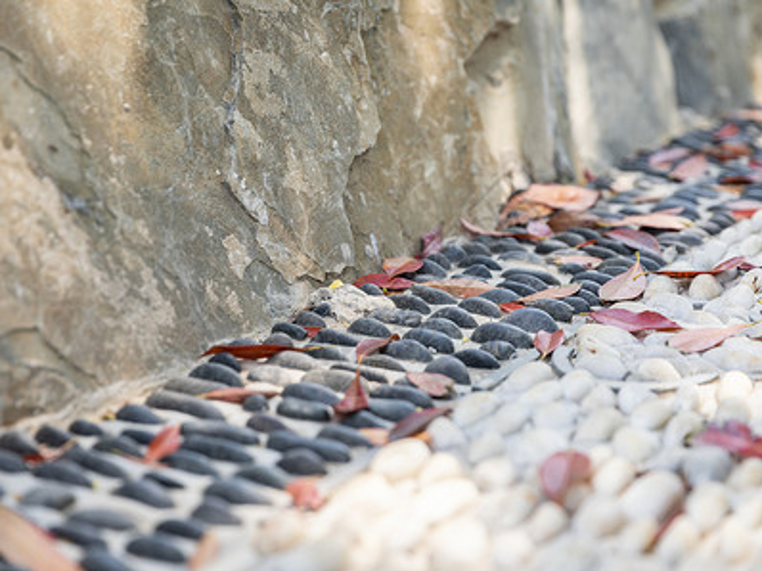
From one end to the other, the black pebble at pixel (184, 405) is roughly 4.6 centimetres.
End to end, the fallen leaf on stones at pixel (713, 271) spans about 7.5 centimetres.
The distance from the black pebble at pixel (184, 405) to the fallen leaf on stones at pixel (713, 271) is 42.4 centimetres.
